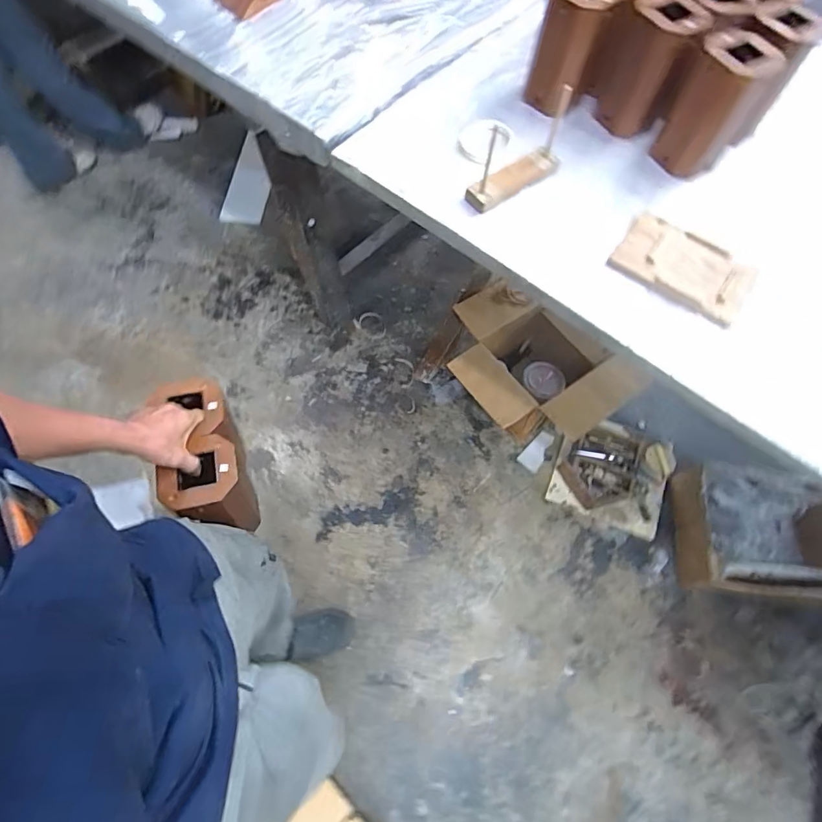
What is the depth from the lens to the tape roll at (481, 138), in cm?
81.4
